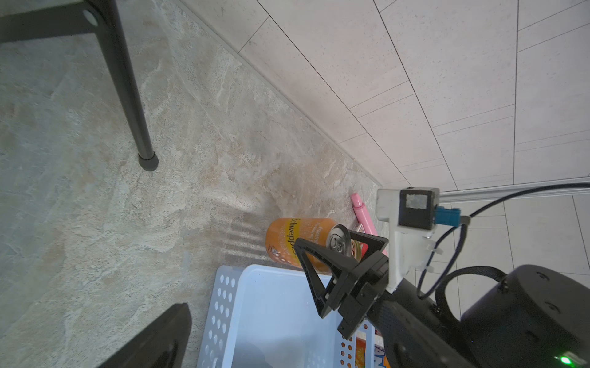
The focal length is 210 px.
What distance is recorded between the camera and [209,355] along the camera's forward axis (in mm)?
228

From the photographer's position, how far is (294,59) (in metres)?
0.360

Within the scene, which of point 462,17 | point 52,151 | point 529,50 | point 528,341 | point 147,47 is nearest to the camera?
point 528,341

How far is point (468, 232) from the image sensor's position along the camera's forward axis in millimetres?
677

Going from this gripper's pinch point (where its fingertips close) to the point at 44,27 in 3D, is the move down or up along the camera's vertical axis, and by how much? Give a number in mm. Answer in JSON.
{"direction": "up", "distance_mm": 134}

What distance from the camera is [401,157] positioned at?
58.3cm

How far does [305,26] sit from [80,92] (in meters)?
0.292

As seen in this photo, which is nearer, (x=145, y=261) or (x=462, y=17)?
(x=145, y=261)

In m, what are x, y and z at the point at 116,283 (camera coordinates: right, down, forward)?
(-0.170, 0.084, 0.206)

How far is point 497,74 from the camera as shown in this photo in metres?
0.333

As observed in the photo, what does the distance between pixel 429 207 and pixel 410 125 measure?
1.176 feet

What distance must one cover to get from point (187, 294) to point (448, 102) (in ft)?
1.745

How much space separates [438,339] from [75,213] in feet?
0.908

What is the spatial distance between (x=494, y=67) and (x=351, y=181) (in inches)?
12.76

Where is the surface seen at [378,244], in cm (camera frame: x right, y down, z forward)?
(11.8, 6.3, 26.4)

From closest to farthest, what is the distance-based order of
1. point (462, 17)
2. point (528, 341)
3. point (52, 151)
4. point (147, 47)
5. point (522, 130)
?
1. point (528, 341)
2. point (52, 151)
3. point (147, 47)
4. point (462, 17)
5. point (522, 130)

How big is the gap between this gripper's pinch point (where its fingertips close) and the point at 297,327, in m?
0.323

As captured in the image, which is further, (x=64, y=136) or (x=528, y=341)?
(x=64, y=136)

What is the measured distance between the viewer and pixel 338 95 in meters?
0.420

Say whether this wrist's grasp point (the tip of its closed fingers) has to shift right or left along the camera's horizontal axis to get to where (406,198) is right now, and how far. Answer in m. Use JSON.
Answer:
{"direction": "right", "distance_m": 0.114}

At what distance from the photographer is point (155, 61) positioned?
0.827 ft

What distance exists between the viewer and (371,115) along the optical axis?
457 mm

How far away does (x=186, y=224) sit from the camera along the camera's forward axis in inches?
10.14

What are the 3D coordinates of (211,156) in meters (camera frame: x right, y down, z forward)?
(-0.105, -0.048, 0.290)

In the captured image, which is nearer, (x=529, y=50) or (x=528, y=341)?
(x=528, y=341)

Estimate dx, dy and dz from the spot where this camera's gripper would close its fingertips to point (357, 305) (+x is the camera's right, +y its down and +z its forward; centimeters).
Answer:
(6.6, 4.8, 9.6)

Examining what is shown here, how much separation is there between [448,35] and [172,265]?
0.468 meters
